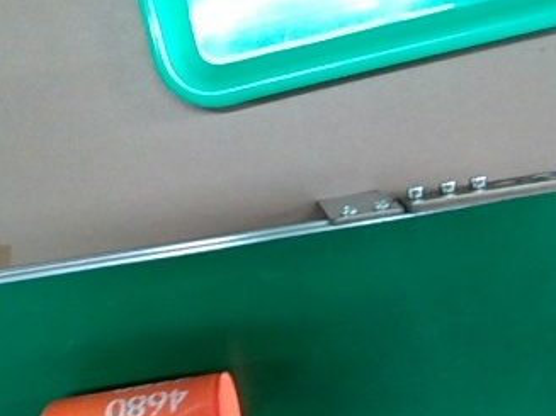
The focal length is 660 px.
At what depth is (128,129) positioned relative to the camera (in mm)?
354

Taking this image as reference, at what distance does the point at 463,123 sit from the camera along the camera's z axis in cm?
35.3

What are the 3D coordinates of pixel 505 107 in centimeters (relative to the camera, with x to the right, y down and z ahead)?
(12.2, -5.4, 35.2)

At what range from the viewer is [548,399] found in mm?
305

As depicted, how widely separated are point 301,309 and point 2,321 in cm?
13.5

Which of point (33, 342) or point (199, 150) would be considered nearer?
point (33, 342)

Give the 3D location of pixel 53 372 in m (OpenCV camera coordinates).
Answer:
(-0.103, 0.075, 0.299)

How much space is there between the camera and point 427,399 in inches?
11.93

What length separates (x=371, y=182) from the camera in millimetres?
359

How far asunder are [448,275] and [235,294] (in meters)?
0.095

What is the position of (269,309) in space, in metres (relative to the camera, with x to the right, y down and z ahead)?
(-0.004, 0.046, 0.295)

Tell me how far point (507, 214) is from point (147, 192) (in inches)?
7.34

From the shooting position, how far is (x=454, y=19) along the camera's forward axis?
0.334 metres

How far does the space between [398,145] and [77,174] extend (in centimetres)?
17.5

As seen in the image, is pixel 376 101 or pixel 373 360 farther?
pixel 376 101

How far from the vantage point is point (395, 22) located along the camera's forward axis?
0.343 metres

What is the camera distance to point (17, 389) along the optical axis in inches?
11.83

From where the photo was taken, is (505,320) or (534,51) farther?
(534,51)

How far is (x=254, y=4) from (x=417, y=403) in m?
0.215

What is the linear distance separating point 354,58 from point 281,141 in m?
0.061

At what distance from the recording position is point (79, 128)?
354 millimetres
